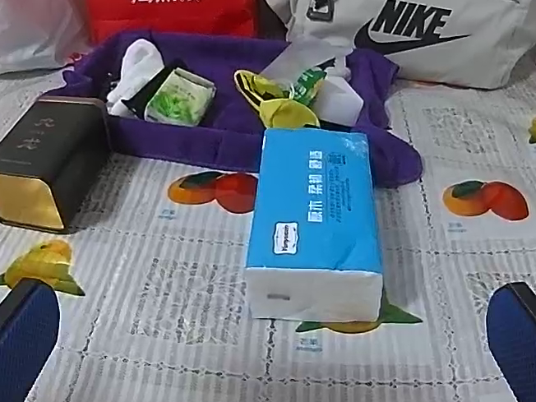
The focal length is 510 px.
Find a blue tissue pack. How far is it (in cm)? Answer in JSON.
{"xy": [315, 252], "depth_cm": 31.5}
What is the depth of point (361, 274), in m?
0.307
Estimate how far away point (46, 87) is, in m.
0.603
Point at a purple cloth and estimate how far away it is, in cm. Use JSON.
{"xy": [228, 137], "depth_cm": 45.6}
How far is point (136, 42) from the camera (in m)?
0.578
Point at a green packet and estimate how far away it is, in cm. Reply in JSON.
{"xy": [182, 96], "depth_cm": 51.6}
